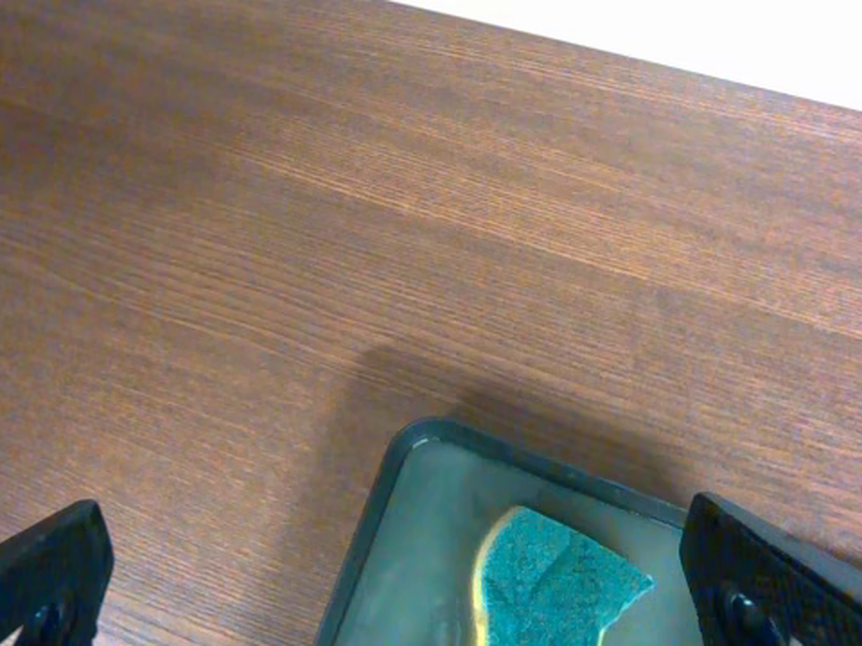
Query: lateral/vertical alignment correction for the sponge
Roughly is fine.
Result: Correction is 3 inches to the right and 6 inches down.
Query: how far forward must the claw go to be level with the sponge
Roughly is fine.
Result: Something like 5 inches.
